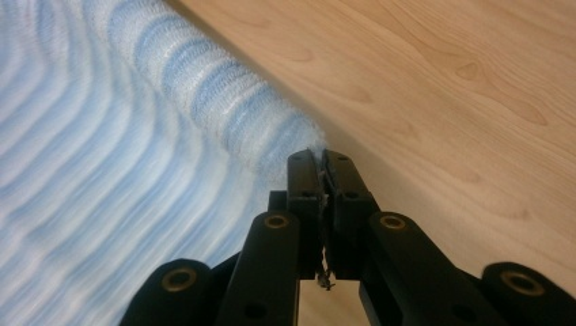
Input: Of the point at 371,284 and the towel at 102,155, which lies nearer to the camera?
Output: the point at 371,284
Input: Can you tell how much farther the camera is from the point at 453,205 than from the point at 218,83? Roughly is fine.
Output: ~3 centimeters
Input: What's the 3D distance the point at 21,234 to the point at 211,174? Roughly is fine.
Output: ~13 centimeters
